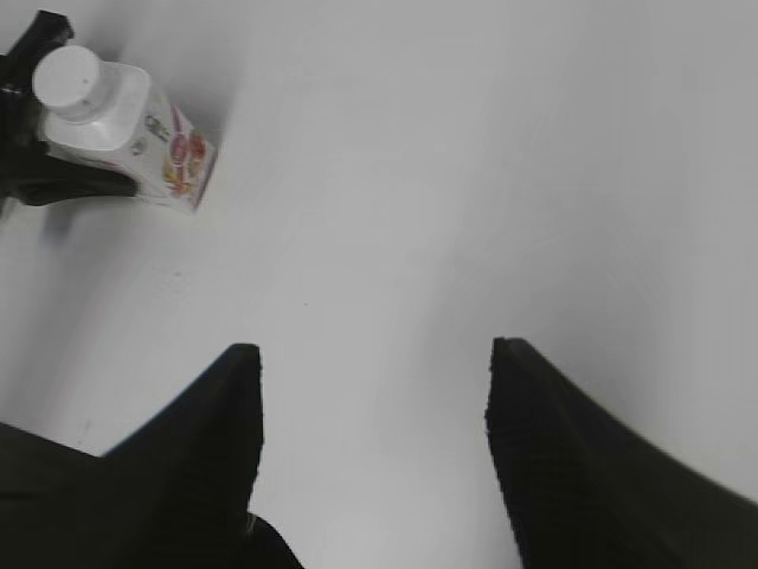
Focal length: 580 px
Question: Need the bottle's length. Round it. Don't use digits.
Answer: Twelve centimetres

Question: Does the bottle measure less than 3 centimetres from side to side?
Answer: No

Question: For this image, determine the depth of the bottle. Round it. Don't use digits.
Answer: Thirty-three centimetres

